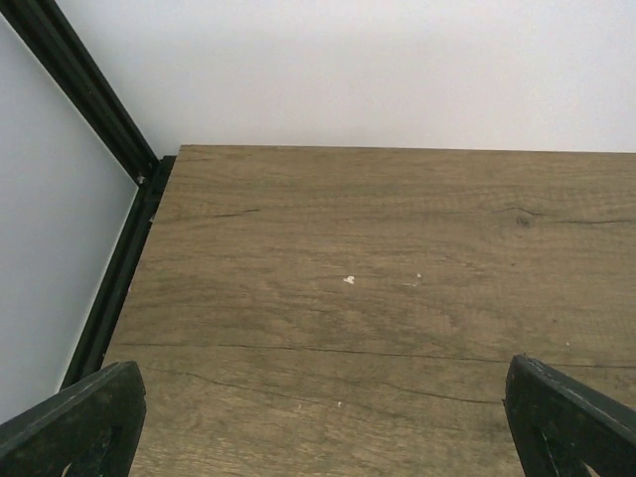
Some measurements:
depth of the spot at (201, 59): 36.0 cm
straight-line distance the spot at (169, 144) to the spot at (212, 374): 28.5 cm
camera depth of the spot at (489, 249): 36.5 cm
